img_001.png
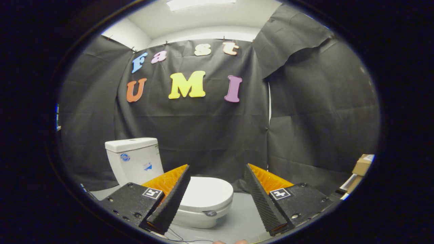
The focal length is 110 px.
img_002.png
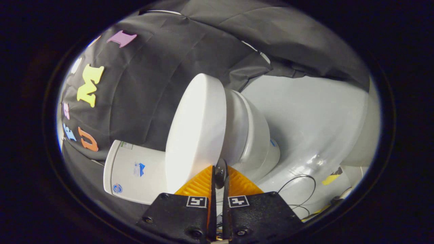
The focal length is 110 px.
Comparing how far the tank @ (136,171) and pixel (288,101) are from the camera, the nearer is the tank @ (136,171).
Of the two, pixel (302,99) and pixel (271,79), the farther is pixel (271,79).
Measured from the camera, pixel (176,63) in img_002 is 631 mm away.
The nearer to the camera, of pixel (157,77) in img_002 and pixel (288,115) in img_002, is pixel (288,115) in img_002.
